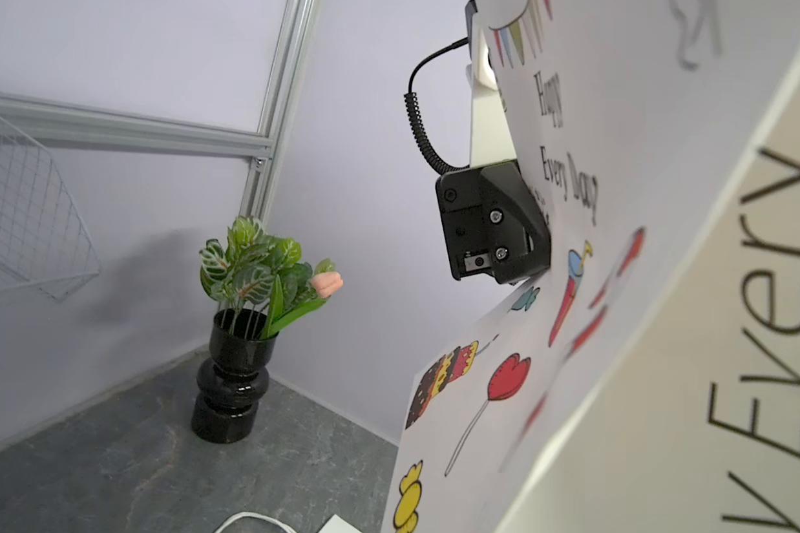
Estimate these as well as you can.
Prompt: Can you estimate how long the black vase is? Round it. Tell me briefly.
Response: I'd put the black vase at 0.20 m.

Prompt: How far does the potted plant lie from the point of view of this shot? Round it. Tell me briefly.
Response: About 0.64 m from the camera.

